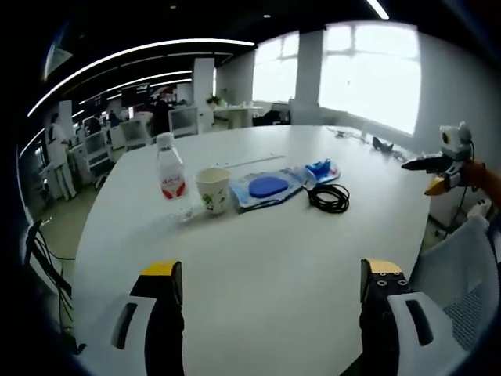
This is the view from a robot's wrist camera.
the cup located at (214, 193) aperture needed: 0.059 meters
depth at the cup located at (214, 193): 0.307 meters
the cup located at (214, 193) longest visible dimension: 0.096 meters
